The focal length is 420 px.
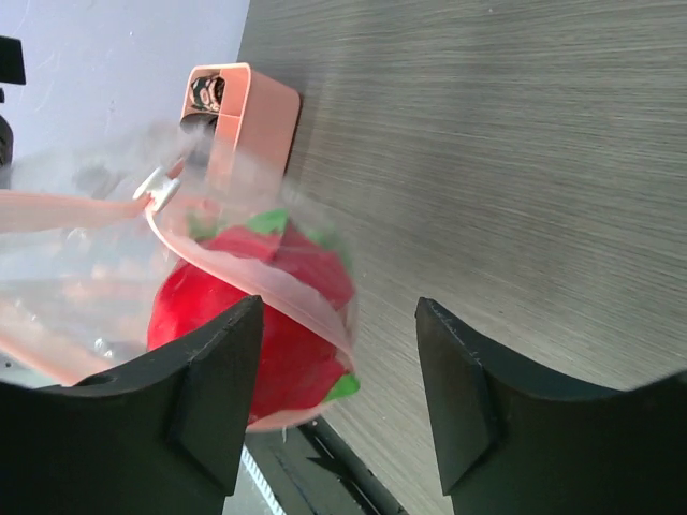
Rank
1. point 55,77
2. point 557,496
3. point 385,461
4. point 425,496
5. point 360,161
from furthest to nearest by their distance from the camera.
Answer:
point 55,77
point 360,161
point 385,461
point 425,496
point 557,496

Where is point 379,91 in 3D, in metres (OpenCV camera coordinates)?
(0.037, -0.177, 0.449)

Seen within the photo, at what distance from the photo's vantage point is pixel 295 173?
22.14 inches

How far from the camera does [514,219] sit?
32.1 centimetres

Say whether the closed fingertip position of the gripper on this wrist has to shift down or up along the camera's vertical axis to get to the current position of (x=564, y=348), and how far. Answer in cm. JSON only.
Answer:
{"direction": "down", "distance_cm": 4.4}

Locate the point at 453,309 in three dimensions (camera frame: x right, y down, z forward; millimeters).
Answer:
(92, 44, 357)

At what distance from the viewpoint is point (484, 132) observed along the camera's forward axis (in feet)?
1.139

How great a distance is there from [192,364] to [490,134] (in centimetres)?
32.3

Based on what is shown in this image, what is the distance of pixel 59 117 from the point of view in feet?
2.249

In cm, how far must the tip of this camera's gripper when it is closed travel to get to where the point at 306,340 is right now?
2.4

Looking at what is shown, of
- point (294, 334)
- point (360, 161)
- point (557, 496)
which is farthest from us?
point (360, 161)

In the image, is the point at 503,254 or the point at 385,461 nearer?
the point at 503,254

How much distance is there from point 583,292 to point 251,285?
230mm

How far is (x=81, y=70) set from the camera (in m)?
0.680

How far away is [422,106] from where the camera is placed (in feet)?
1.316

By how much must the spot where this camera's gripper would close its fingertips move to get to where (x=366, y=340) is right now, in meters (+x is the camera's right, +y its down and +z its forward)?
(0.025, 0.068, 0.285)

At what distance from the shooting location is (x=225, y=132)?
616mm

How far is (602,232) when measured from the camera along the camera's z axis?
0.898ft

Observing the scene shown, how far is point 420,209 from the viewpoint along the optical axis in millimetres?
393

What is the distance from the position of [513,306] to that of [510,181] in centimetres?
9.6

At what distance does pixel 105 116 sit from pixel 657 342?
820mm

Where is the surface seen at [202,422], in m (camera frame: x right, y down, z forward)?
(-0.030, 0.035, 0.089)

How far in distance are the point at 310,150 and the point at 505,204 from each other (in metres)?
0.287

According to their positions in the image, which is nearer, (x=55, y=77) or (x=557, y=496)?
(x=557, y=496)

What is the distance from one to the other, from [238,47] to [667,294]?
0.742 meters

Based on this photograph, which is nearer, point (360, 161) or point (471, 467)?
point (471, 467)

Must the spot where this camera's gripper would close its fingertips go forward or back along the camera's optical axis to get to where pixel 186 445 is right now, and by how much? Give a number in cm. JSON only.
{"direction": "back", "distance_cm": 6.9}
